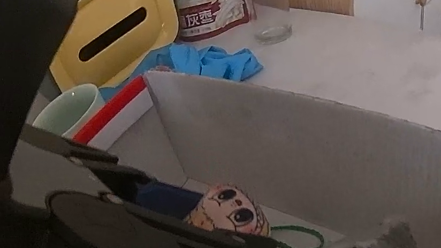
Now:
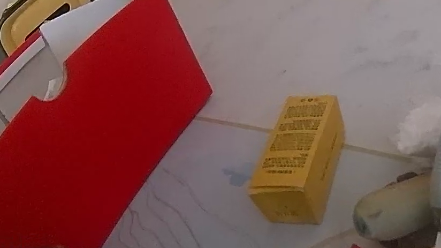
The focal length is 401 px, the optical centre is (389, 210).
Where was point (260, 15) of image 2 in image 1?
out of view
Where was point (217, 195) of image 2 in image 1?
out of view
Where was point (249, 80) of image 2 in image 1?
out of view
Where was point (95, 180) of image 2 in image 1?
out of view
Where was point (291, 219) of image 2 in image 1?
out of view
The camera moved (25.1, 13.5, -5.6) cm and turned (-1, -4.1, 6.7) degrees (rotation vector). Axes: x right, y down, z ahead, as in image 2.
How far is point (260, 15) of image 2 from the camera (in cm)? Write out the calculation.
Match in image 1: out of view, so can't triangulate
Depth by eye ~ 38.3 cm
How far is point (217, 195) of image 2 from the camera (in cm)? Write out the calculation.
Match in image 1: out of view, so can't triangulate
Depth by eye ~ 23.1 cm
